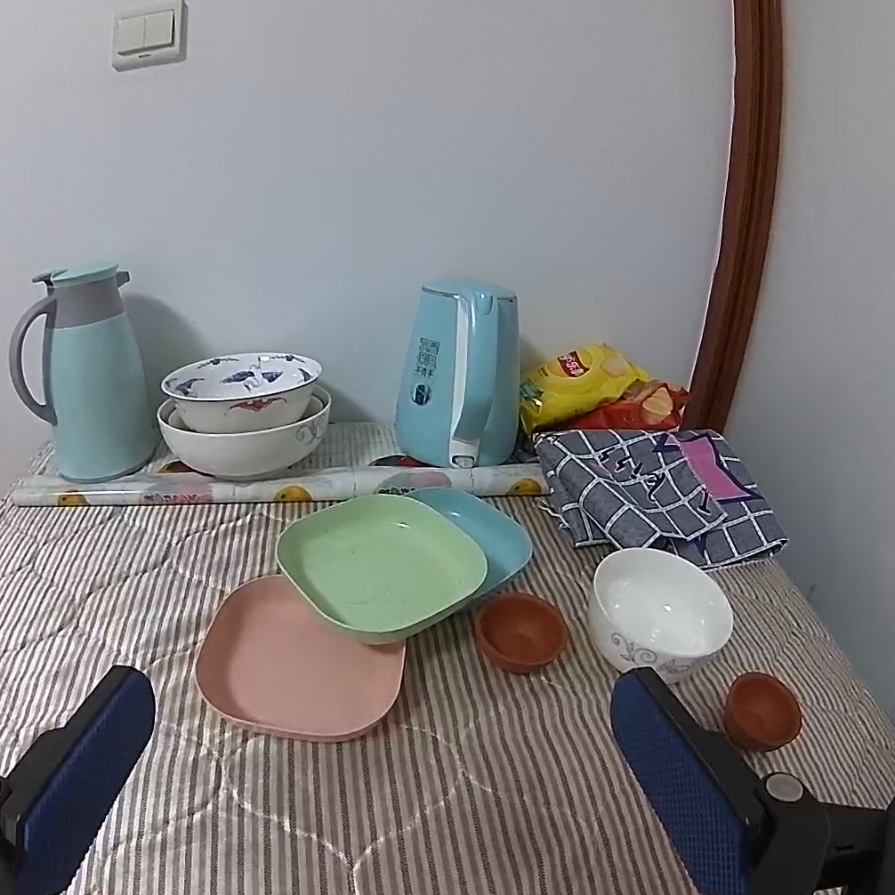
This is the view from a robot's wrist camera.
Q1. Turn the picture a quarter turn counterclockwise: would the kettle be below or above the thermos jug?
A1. above

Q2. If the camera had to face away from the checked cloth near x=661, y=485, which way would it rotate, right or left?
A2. left

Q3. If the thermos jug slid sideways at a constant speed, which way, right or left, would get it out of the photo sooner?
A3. left

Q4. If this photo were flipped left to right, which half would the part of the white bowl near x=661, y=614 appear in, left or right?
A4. left

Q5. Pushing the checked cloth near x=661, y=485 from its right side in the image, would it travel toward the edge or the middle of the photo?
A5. the middle

